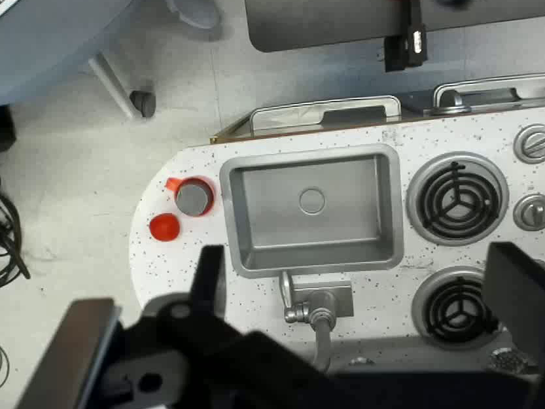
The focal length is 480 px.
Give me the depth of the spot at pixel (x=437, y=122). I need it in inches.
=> 23.9
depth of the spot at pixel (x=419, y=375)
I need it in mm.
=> 95
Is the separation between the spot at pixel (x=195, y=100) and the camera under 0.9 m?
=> Nope
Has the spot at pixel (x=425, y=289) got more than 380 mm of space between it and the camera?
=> Yep
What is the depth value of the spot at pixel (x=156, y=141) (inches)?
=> 50.1
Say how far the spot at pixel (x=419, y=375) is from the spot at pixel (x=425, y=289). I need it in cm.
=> 60.5
